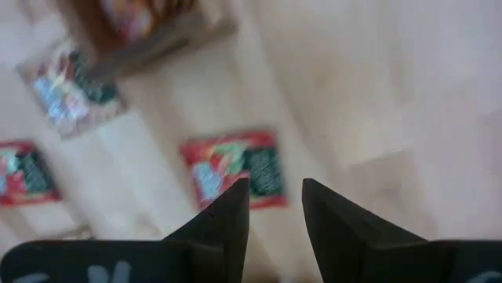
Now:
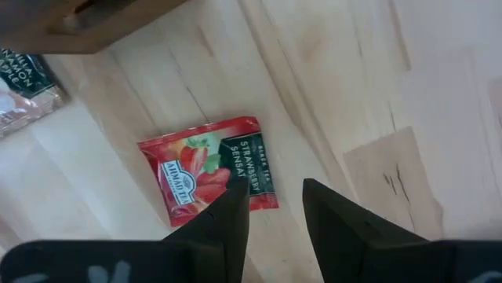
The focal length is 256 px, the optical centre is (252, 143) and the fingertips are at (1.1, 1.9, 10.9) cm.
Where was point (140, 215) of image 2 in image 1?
[176, 203]
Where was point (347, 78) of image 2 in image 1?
[350, 104]
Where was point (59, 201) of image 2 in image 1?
[115, 188]
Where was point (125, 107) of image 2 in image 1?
[171, 117]
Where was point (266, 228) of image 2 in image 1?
[279, 225]
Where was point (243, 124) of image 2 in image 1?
[261, 138]
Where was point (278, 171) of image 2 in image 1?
[289, 177]
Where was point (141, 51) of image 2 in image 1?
[184, 76]
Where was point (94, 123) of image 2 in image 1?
[145, 128]
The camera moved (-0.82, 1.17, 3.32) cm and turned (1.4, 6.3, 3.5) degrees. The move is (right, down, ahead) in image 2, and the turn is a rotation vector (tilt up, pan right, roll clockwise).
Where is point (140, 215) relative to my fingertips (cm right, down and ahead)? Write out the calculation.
In image 1: (176, 203)
Lens distortion: small
Corrected for the turn = (176, 203) rotated by (-1.4, -6.3, -3.5) degrees = (148, 218)
Shift in x = 148 − 140 = 8 px, too small to triangulate
Depth by eye ≈ 18.0 cm
Right of the camera = (x − centre x) × depth ÷ focal length = (140 − 252) × 18.0 ÷ 256 = -7.9 cm
Down from the camera = (y − centre y) × depth ÷ focal length = (215 − 143) × 18.0 ÷ 256 = 5.1 cm
Offset = (right, down, depth) − fingertips = (-7.9, 5.1, 18.0) − (1.1, 1.9, 10.9) = (-9.0, 3.2, 7.1) cm
Would the fingertips close on that exact spot? no
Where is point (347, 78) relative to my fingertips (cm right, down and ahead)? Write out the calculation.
In image 1: (350, 104)
Lens distortion: small
Corrected for the turn = (350, 104) rotated by (-1.4, -6.3, -3.5) degrees = (316, 107)
Shift in x = 316 − 347 = -31 px
Pixels from centre = 316 − 252 = 64 px
Depth = (focal length × move right − pixels from centre × move ahead) ÷ shift = (256 × (-0.82) − 64 × 3.32) ÷ (-31) = (-209.92 − 212.48) ÷ (-31) = -422.4 ÷ (-31) = 13.6 cm
Right of the camera = (x − centre x) × depth ÷ focal length = (347 − 252) × 13.6 ÷ 256 = 5.0 cm
Down from the camera = (y − centre y) × depth ÷ focal length = (78 − 143) × 13.6 ÷ 256 = -3.5 cm
Offset = (right, down, depth) − fingertips = (5.0, -3.5, 13.6) − (1.1, 1.9, 10.9) = (3.9, -5.4, 2.7) cm
Would the fingertips close on that exact spot? no
